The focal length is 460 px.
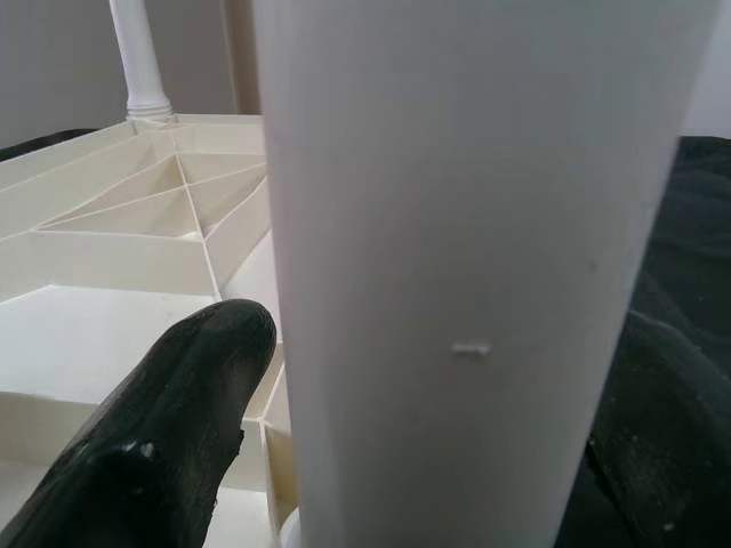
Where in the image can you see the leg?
[470, 263]

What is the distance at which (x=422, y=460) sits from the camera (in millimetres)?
61

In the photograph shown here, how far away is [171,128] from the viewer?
51.9 cm

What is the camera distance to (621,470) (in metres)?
0.069

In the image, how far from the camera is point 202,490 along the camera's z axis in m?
0.066

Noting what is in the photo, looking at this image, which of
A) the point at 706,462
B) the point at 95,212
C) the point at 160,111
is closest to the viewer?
the point at 706,462

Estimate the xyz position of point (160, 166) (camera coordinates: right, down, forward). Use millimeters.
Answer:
(-192, -98, 430)

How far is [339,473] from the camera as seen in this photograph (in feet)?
0.223

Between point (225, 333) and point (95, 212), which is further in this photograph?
point (95, 212)

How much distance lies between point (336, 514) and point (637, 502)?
0.143ft

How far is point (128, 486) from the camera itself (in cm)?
5.7

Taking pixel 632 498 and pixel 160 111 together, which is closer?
pixel 632 498

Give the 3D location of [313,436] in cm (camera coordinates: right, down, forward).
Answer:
(-0.8, 2.5, 7.1)

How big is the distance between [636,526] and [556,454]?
0.046 ft

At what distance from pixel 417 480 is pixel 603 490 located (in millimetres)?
32

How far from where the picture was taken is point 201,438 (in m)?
0.066

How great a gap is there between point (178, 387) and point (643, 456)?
6.7 cm

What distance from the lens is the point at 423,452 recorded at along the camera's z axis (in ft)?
0.199
